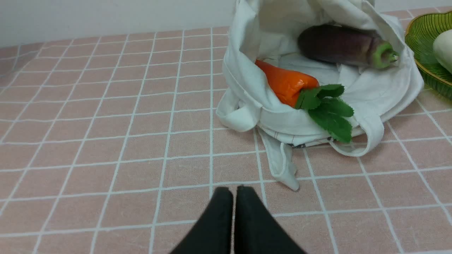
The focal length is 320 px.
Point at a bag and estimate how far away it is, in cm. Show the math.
Pixel: (370, 91)
Opposite edges: (222, 95), (417, 95)
Span in pixels = 417 - 222 = 195 px
Actual span ≈ 20.2 cm
Distance = focal length * actual span / span in pixels = 320 * 20.2 / 195 = 33.1 cm
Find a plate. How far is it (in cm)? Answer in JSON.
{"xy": [420, 32], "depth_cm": 42.9}
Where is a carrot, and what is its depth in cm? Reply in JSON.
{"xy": [286, 83], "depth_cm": 31.2}
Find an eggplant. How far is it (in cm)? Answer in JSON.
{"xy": [335, 44], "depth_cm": 38.7}
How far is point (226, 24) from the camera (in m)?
0.55
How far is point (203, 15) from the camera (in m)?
0.53
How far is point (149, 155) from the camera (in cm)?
33.0
